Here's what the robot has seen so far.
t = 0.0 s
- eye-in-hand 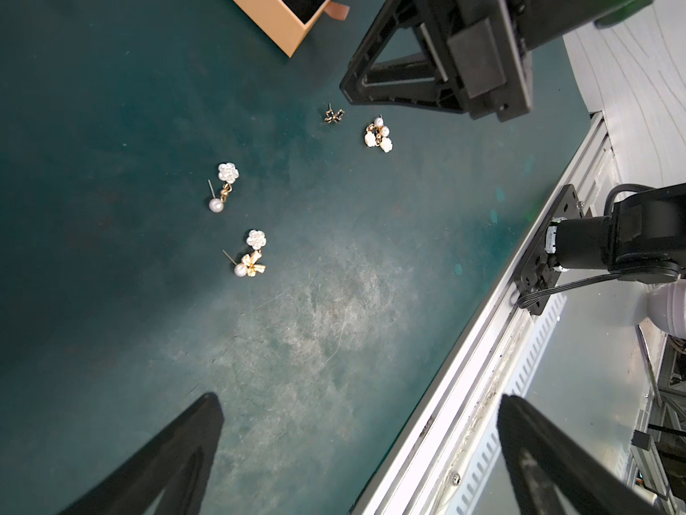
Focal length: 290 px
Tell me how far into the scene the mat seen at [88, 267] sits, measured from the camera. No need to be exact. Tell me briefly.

Roughly 155mm from the viewpoint.

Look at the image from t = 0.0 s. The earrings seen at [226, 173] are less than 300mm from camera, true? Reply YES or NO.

YES

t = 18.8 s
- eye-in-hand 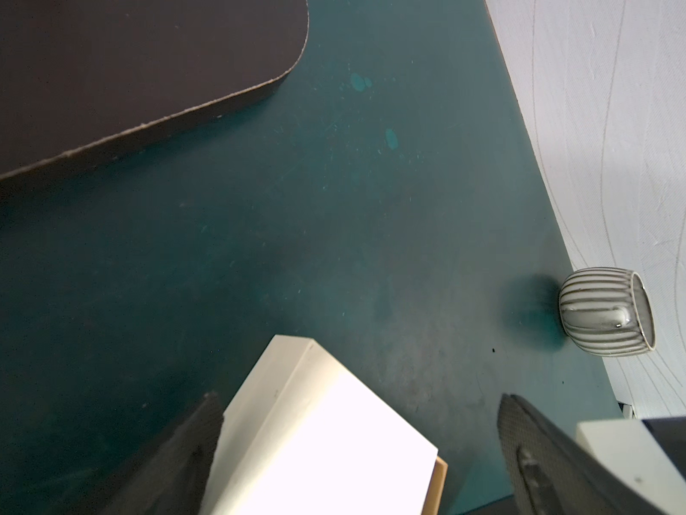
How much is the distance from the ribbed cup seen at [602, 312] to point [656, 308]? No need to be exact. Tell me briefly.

Roughly 224mm in a straight line.

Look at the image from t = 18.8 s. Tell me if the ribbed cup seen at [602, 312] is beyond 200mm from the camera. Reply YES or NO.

YES

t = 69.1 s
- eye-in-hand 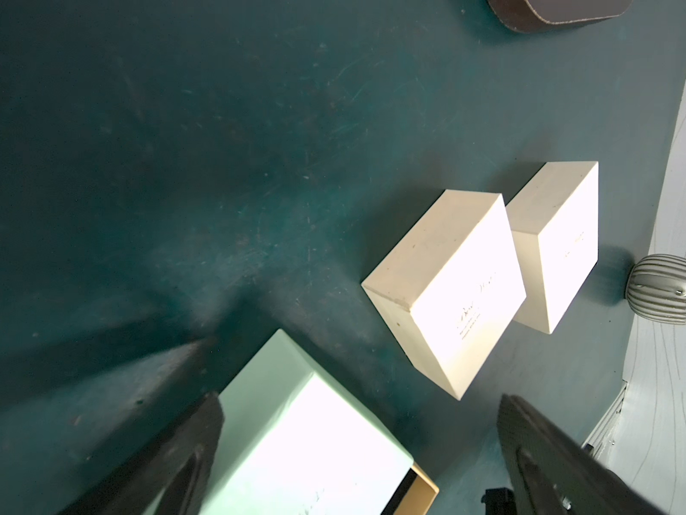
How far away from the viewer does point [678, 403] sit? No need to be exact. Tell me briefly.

Depth: 536mm.

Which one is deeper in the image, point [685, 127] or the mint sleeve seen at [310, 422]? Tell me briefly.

point [685, 127]

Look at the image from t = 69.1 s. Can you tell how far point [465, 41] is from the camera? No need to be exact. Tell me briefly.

The depth is 154mm.

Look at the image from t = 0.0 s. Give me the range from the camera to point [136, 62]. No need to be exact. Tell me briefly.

165mm or so.

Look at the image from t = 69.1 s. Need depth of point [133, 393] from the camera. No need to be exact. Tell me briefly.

Its depth is about 108mm.

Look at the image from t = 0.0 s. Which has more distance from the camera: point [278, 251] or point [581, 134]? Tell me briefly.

Point [581, 134] is more distant.

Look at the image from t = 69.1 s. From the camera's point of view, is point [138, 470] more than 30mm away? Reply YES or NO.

YES

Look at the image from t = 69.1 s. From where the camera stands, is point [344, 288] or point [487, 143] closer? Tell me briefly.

Point [344, 288] is nearer the lens.

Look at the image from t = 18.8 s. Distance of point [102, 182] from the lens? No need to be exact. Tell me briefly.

I'd say 110mm.

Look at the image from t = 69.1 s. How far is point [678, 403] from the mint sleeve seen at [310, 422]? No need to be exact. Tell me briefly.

Best guess: 839mm.

